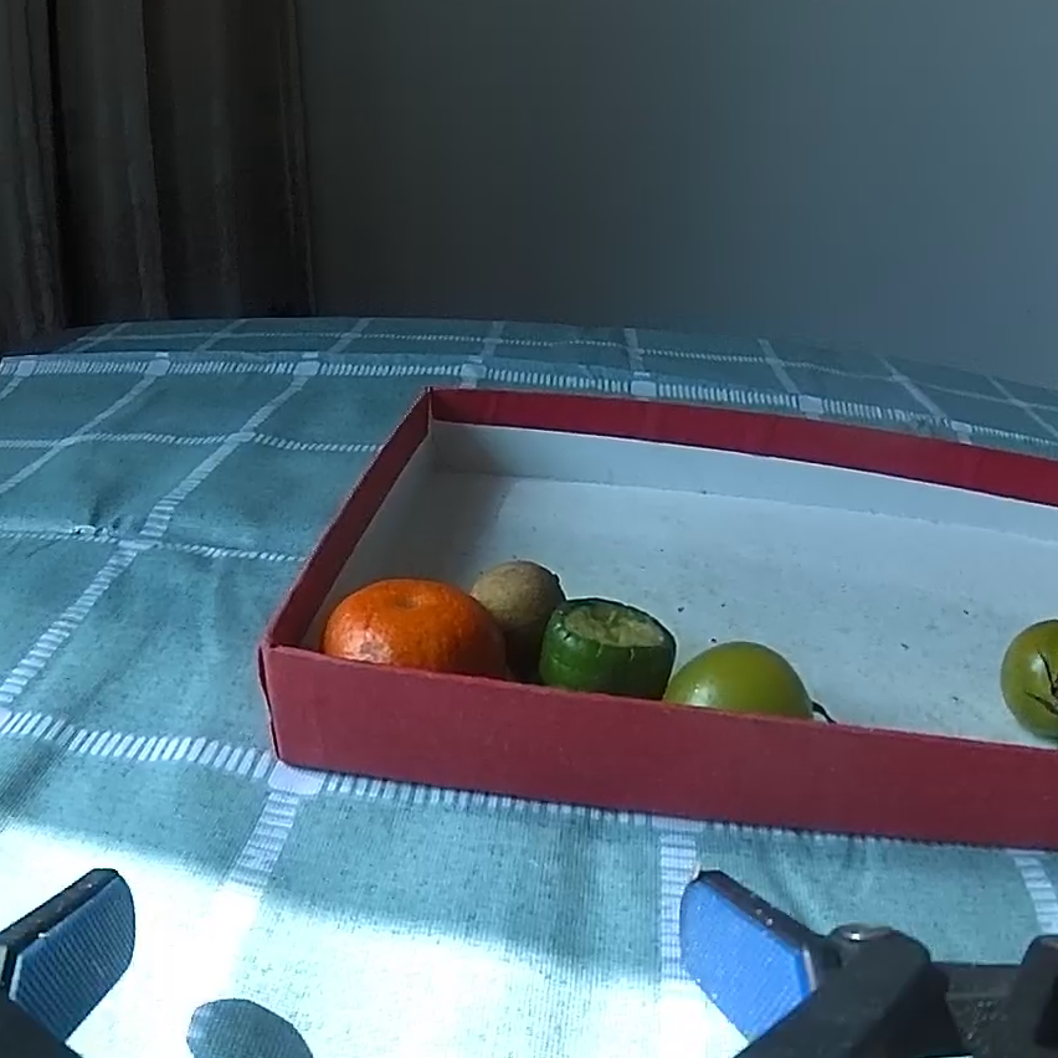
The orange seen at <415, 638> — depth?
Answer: 8.1 inches.
